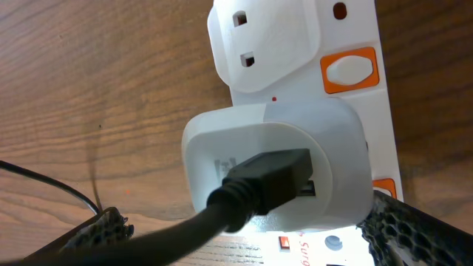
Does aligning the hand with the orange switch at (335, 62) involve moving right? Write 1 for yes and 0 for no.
1
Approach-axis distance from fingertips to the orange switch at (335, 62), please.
About 0.026 metres, forward only.
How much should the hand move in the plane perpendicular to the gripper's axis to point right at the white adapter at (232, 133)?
Slide 0.000 metres left and 0.037 metres up.
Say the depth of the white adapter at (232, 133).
I'd estimate 0.081 metres.
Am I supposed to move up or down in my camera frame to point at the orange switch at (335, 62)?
Needs to go up.
